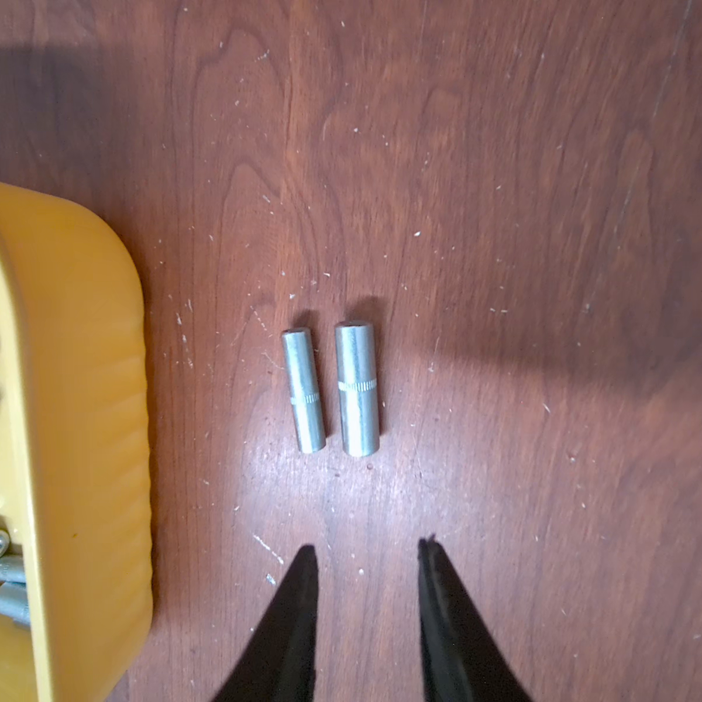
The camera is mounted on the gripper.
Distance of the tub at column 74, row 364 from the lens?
Approx. 13.8 cm.
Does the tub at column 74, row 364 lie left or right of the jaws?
Left.
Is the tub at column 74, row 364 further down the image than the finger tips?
No.
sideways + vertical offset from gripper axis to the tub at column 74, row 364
Left by 10.8 cm and up by 2.1 cm.
